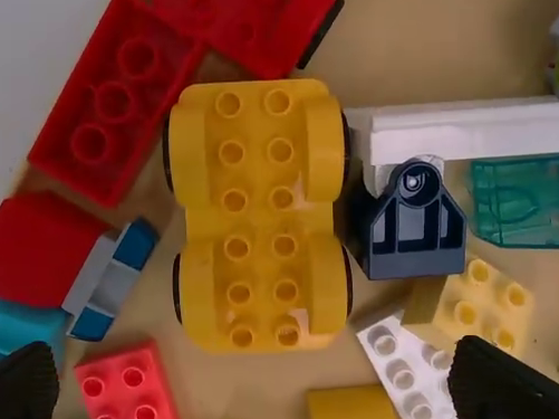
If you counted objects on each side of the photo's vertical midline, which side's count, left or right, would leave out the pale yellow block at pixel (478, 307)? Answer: Left.
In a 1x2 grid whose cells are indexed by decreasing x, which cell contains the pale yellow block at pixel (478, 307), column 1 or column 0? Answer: Column 0.
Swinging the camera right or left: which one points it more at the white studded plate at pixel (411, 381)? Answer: Right.
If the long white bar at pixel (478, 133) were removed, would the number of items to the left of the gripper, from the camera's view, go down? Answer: No.
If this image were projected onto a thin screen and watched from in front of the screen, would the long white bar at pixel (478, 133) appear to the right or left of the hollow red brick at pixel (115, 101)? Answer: Right.
